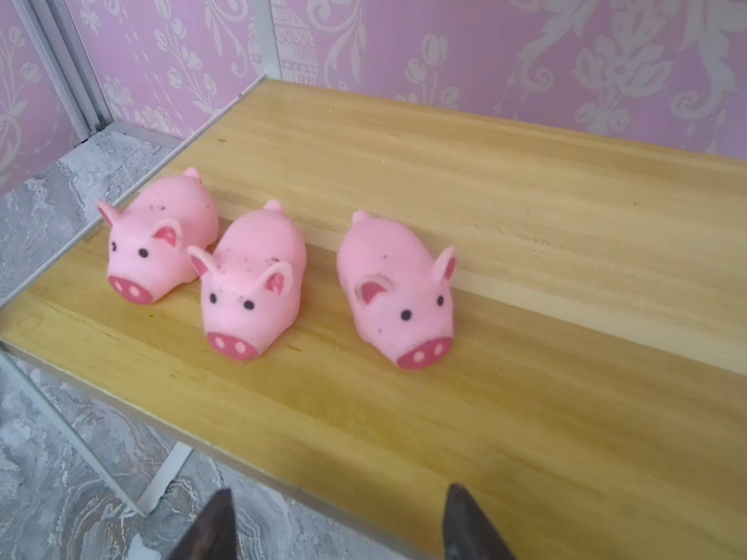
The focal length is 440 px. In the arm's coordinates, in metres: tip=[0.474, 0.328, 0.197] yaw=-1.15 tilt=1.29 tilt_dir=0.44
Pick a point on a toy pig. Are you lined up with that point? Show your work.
Toy pig: pixel (252, 271)
Where the gripper would land, going straight down: (340, 539)
Offset right in the image ≈ -0.024 m
Offset up in the image ≈ 0.058 m
Image right, in the arm's axes = (cos(yaw), sin(yaw)) = (cos(-1.15), sin(-1.15)) = (0.408, -0.913)
Image up, in the arm's axes = (-sin(yaw), cos(yaw)) = (0.913, 0.408)
Move = offset right × image right + offset up × image up = -0.024 × (0.408, -0.913) + 0.058 × (0.913, 0.408) = (0.043, 0.046) m
Target = tip + move = (0.474, 0.328) + (0.043, 0.046) = (0.517, 0.374) m
Length of the move = √(0.043² + 0.046²) = 0.063 m
Lined up (within 0.02 m)? 0.063 ≥ 0.02, so no
